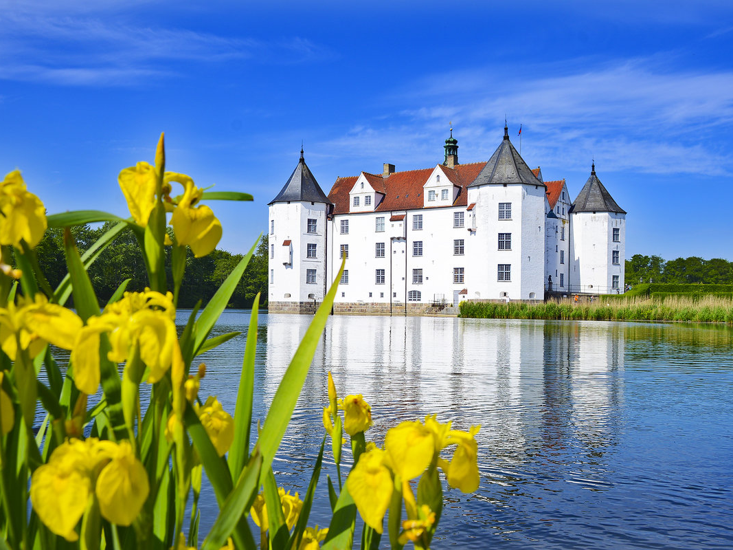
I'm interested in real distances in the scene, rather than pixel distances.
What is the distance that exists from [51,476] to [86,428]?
12.2 ft

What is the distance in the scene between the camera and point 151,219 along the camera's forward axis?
0.72m

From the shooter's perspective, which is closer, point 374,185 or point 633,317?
point 633,317

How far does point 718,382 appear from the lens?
694 centimetres

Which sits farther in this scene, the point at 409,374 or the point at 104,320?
the point at 409,374

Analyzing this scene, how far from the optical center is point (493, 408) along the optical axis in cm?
524

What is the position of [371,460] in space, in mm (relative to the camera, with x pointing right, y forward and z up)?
(6, 699, -209)

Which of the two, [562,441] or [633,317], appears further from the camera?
[633,317]

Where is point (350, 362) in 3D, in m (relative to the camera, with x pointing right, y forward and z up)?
(-0.22, 8.62, -1.22)

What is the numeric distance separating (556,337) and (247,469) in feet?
50.1

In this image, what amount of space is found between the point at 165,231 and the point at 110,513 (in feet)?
1.04

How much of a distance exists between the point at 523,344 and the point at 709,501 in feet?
31.7

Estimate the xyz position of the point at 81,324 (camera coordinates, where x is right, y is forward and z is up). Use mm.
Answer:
(-305, 669, -53)

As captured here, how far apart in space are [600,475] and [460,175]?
3958 cm

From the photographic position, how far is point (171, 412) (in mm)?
797

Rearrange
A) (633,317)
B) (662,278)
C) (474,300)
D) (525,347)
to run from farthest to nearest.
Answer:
1. (662,278)
2. (474,300)
3. (633,317)
4. (525,347)

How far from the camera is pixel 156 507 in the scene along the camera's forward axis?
2.81 feet

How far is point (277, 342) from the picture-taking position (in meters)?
12.5

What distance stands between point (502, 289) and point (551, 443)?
112 feet

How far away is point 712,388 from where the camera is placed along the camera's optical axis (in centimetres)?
648

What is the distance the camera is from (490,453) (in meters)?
3.82

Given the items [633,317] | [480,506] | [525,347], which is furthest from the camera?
[633,317]

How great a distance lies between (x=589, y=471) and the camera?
3427 mm
